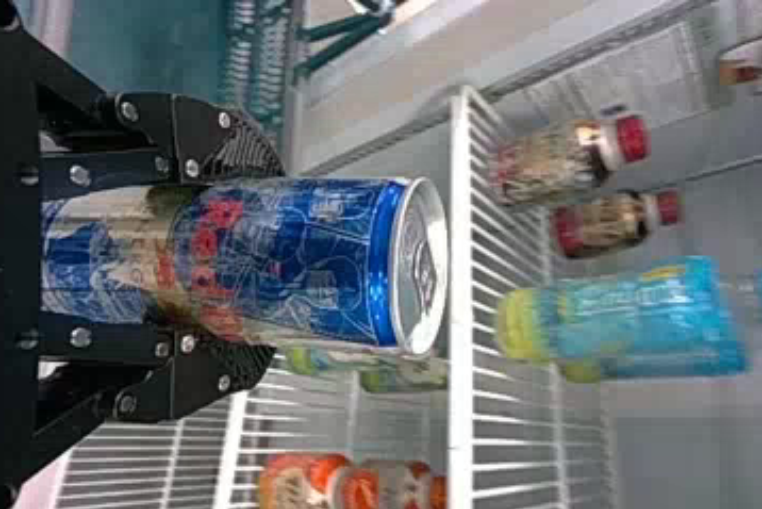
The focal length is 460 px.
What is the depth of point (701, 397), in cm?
52.2
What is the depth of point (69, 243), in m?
0.147
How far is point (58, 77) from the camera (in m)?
0.102
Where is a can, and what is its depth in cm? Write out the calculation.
Location: (279, 260)
Edges: (245, 179), (245, 341)
Apparent span = 341 - 179 = 162 px
Actual span: about 4.9 cm
Depth = focal length * actual span / apparent span = 460 * 4.9 / 162 = 13.9 cm
